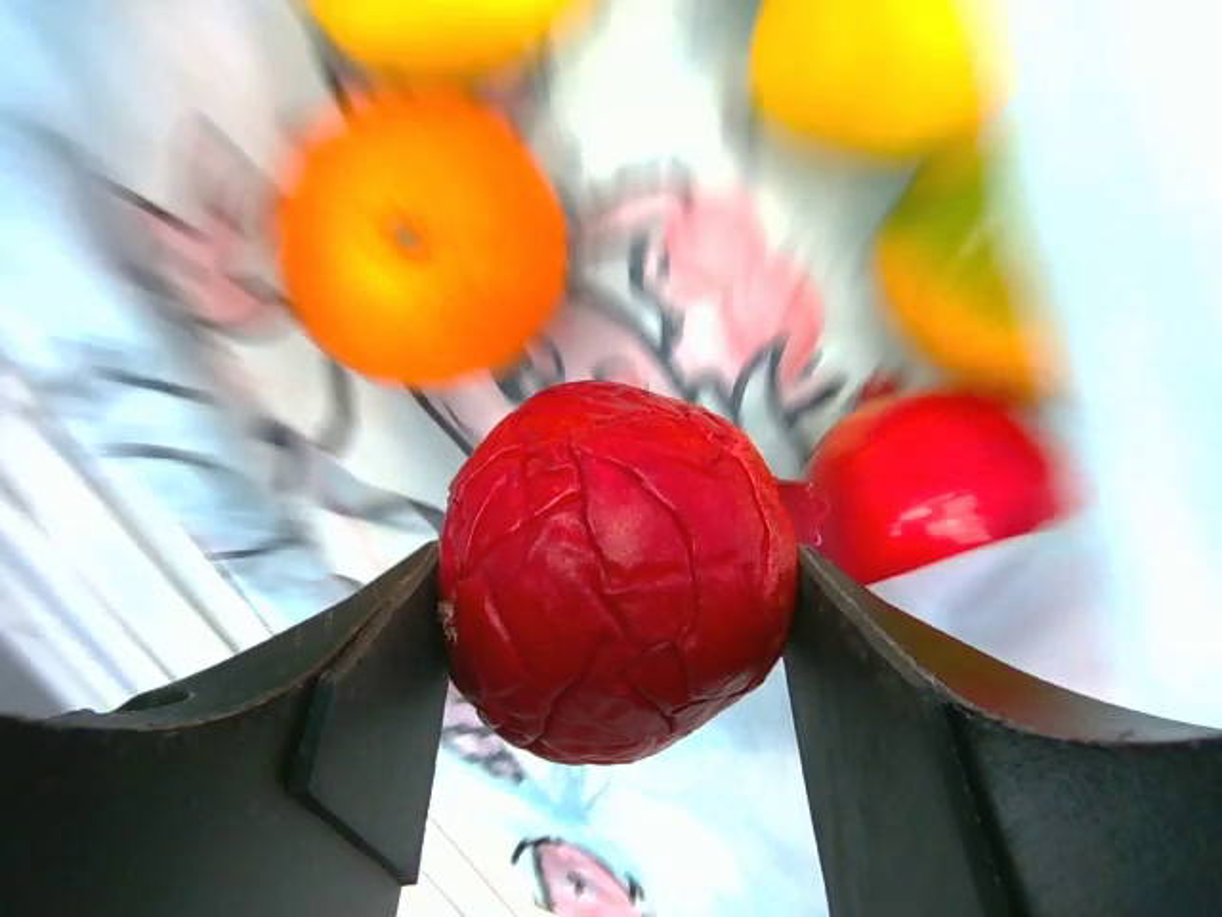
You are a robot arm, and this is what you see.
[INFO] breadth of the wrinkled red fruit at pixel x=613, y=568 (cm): 5.9
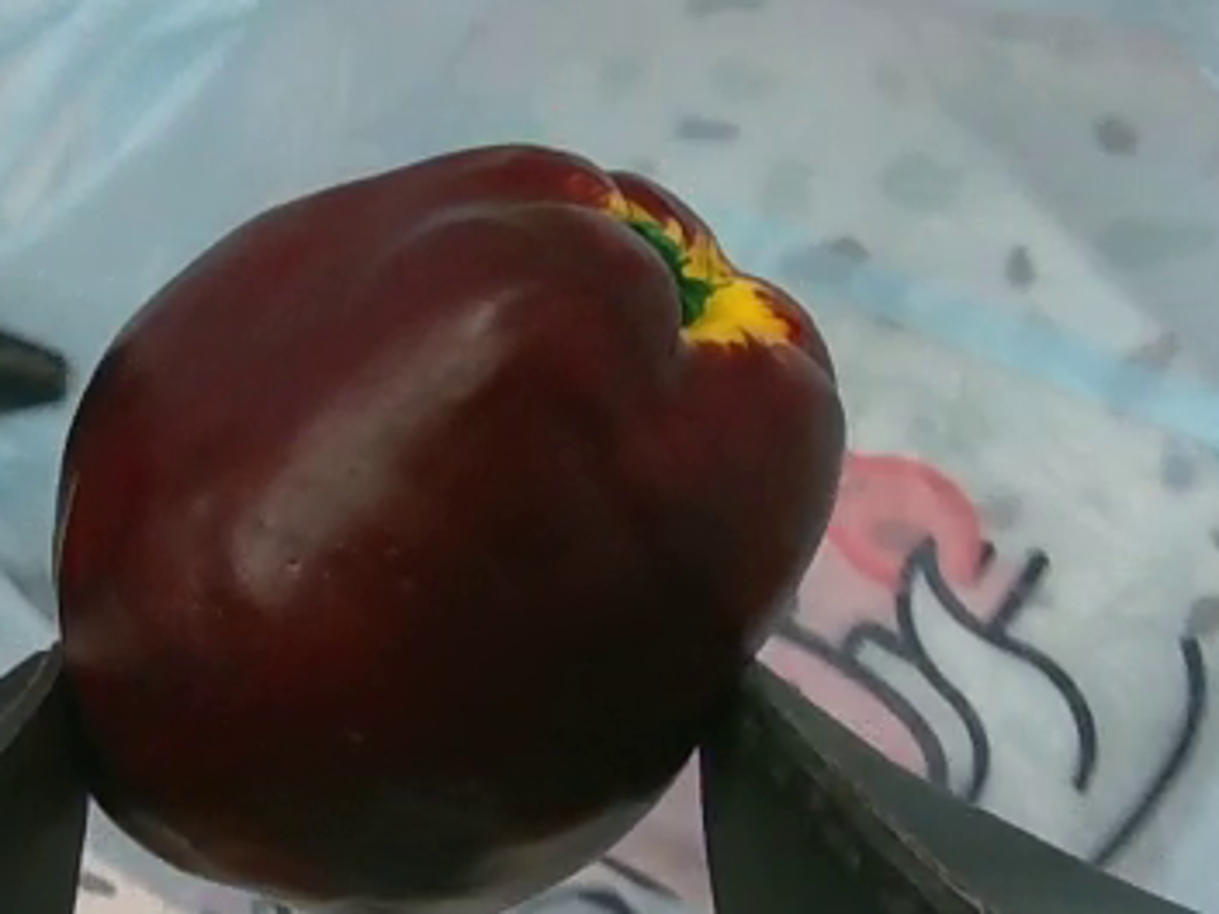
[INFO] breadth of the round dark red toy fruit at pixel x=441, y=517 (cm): 6.8
